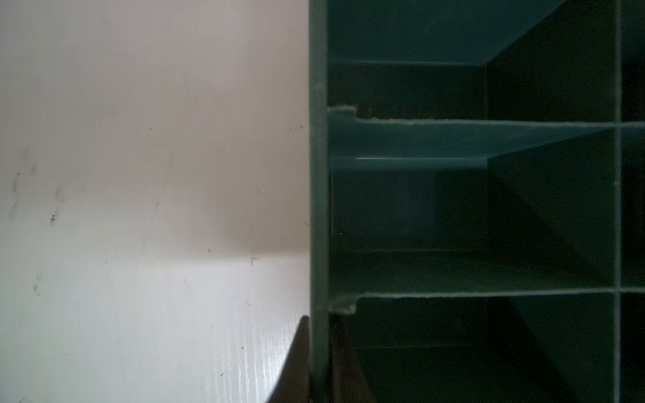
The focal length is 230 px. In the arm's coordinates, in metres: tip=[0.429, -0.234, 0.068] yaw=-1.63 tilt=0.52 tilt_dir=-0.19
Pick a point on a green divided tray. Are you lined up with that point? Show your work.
Green divided tray: pixel (496, 126)
Where the gripper would land: (320, 331)
Error right in the image ≈ 0.069 m
Error up in the image ≈ 0.078 m
Image right, in the arm's axes = (cos(yaw), sin(yaw)) = (cos(-1.63), sin(-1.63)) = (-0.059, -0.998)
Image up, in the arm's axes = (-sin(yaw), cos(yaw)) = (0.998, -0.059)
Move = error right × image right + error up × image up = 0.069 × (-0.059, -0.998) + 0.078 × (0.998, -0.059) = (0.074, -0.073) m
Target = tip + move = (0.429, -0.234) + (0.074, -0.073) = (0.503, -0.307) m
Distance to move = √(0.074² + (-0.073)²) = 0.104 m
Lined up (within 0.02 m)? 0.104 ≥ 0.02, so no
